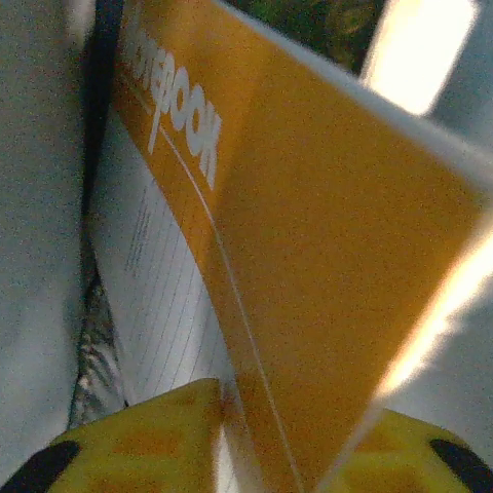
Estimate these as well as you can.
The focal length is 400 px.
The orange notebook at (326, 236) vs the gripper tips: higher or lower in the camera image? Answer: Higher.
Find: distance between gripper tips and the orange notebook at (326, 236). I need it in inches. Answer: 2.1 in.
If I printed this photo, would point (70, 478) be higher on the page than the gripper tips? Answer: No.
